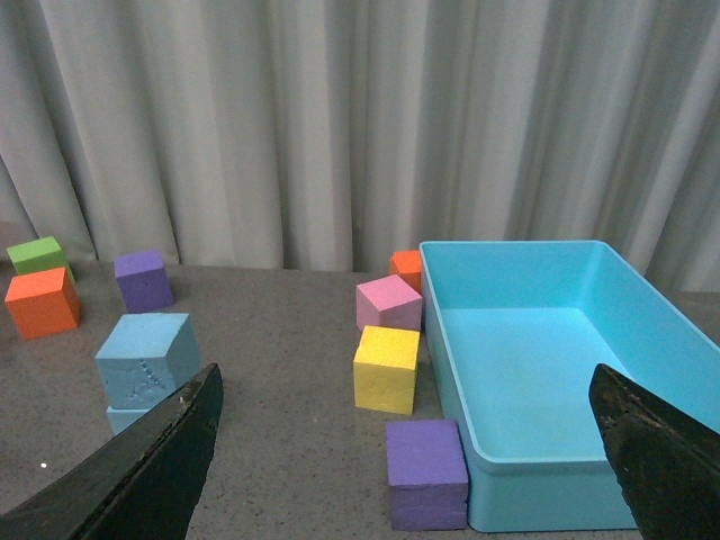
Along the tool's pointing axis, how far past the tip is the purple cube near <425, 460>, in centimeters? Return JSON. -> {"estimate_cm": 14.7}
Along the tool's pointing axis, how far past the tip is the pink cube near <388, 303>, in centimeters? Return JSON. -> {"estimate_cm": 35.3}
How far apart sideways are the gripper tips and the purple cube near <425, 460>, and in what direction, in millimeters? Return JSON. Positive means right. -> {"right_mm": 41}
